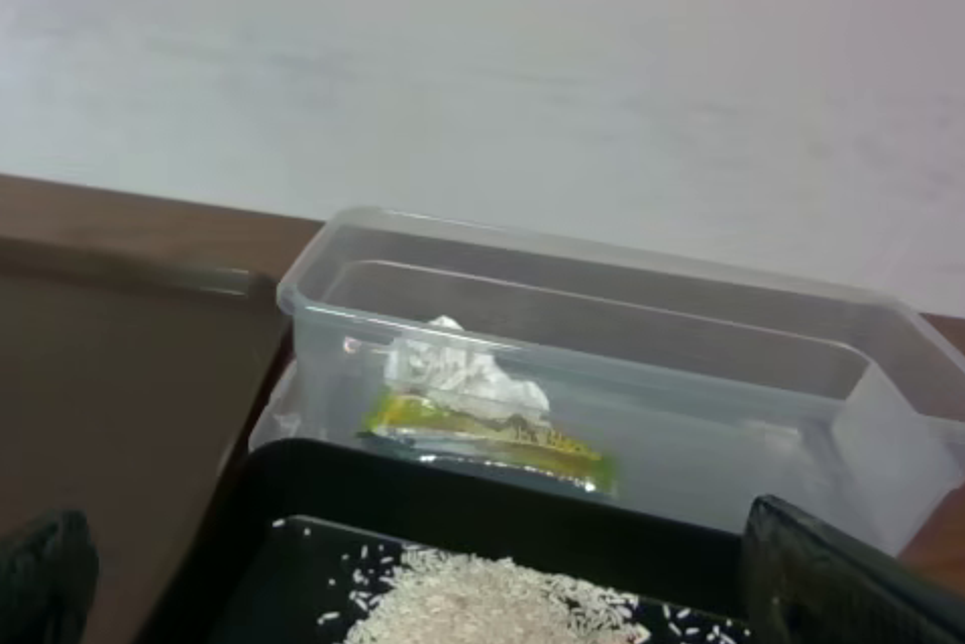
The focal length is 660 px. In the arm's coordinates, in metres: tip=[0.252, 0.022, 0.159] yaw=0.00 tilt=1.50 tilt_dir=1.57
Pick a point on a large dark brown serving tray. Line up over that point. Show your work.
Large dark brown serving tray: pixel (9, 380)
Where the gripper would land: below the picture
Error right in the picture ≈ -0.220 m
Error up in the picture ≈ 0.246 m
Picture right, in the arm's axes = (cos(yaw), sin(yaw)) = (cos(0.00), sin(0.00)) = (1.000, 0.000)
Picture up, in the arm's axes = (-sin(yaw), cos(yaw)) = (0.000, 1.000)
Move = error right × picture right + error up × picture up = -0.220 × (1.000, 0.000) + 0.246 × (0.000, 1.000) = (-0.220, 0.246) m
Target = tip + move = (0.252, 0.022) + (-0.220, 0.246) = (0.032, 0.268) m
Length of the move = √((-0.220)² + 0.246²) = 0.330 m
Lined up before moving (within 0.02 m)? 0.330 ≥ 0.02, so no
